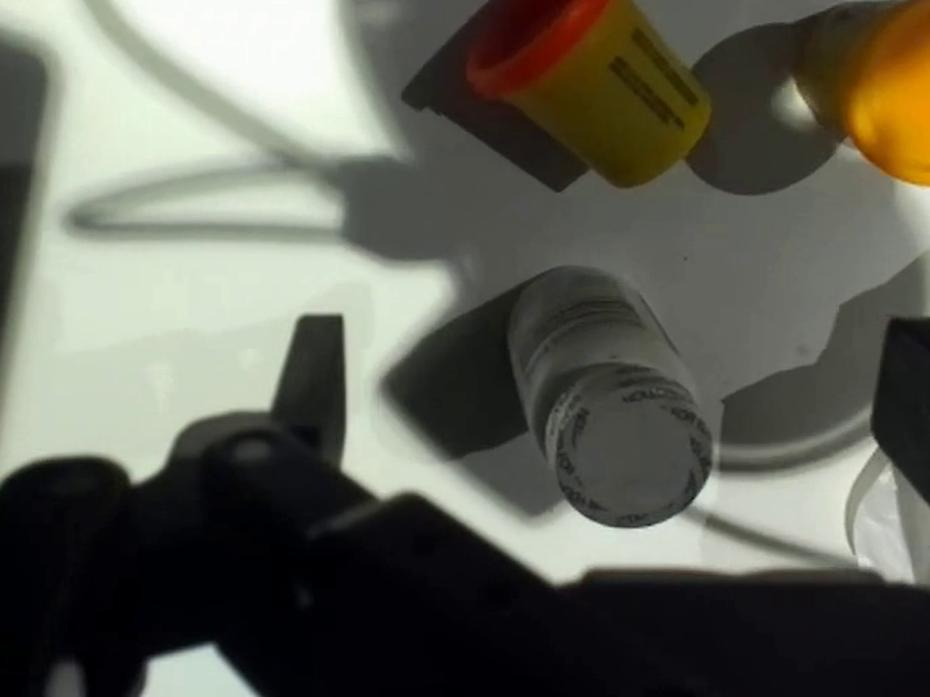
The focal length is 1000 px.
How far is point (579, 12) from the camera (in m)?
0.252
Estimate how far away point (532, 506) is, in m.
0.345
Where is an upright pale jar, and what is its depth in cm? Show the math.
Location: (628, 438)
Edges: (533, 438), (678, 354)
Span in the image = √((678 - 533)² + (438 - 354)²) = 168 px
Physical span ≈ 4.4 cm
Distance = focal length · physical span / span in the image = 1000 · 4.4 / 168 = 26.2 cm
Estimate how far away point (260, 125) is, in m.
0.306
